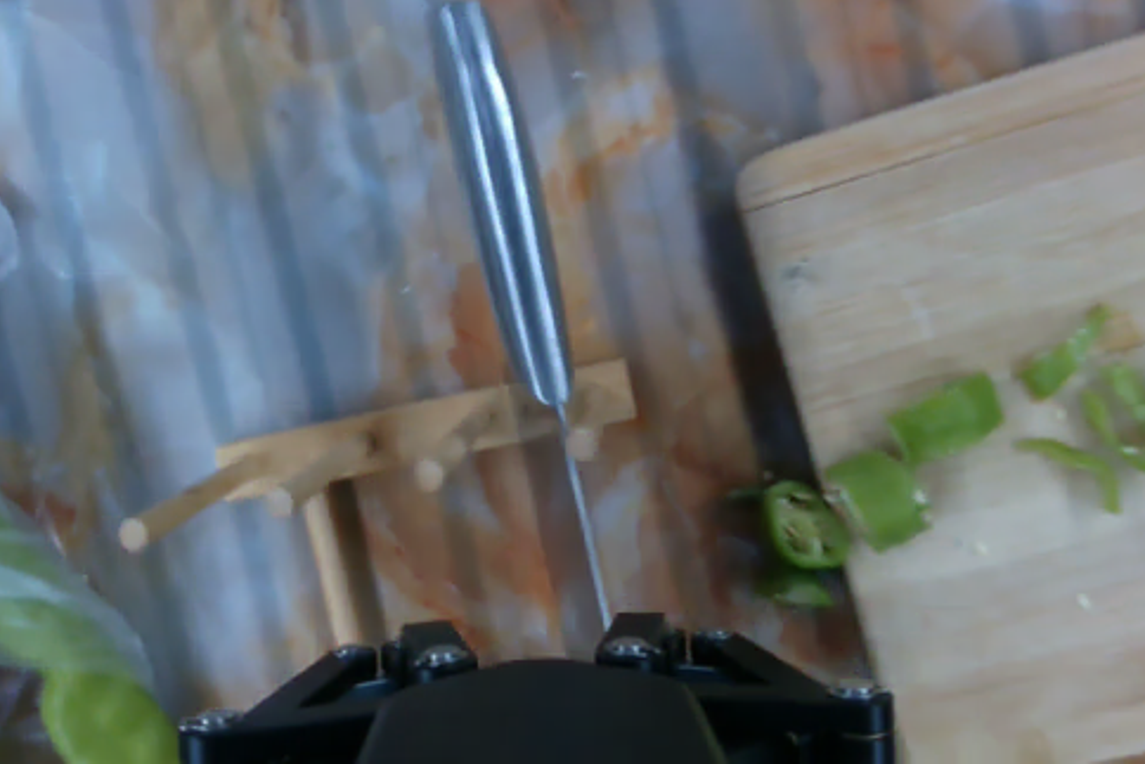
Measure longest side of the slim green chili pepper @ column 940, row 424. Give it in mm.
36 mm.

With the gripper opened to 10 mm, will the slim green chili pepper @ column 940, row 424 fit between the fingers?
Nope.

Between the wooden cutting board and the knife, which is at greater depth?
The wooden cutting board.

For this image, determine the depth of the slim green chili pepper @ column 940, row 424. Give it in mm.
357 mm.

